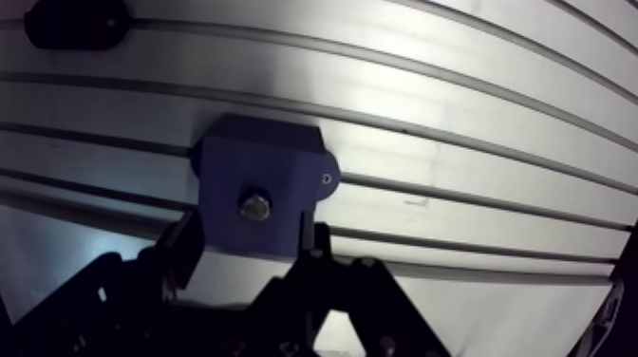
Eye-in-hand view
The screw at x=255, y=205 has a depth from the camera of 21 centimeters.
